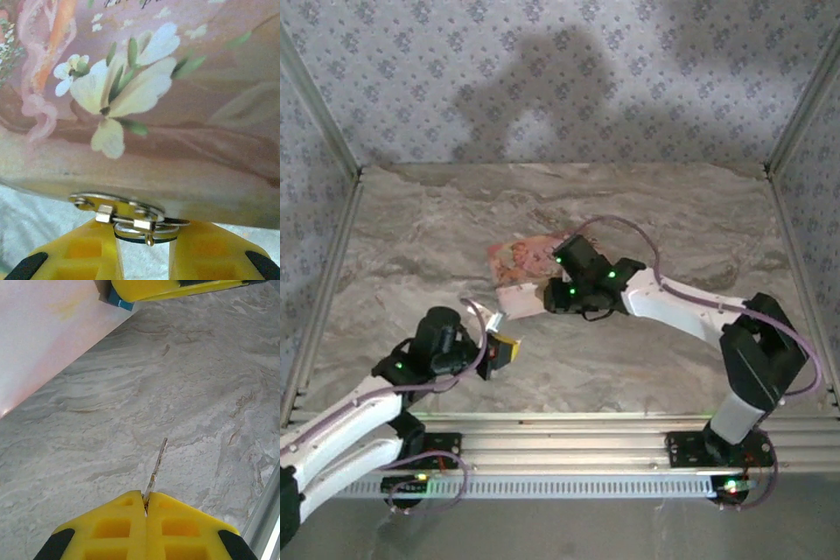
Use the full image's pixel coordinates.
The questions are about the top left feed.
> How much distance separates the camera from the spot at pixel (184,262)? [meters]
0.059 m
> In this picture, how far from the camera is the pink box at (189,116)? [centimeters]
5.4 cm
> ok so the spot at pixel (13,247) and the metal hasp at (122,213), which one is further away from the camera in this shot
the spot at pixel (13,247)
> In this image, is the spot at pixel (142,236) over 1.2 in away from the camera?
yes
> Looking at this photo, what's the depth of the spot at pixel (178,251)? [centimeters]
6.5 cm
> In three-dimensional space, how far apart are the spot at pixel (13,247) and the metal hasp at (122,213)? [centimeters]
31.7 cm
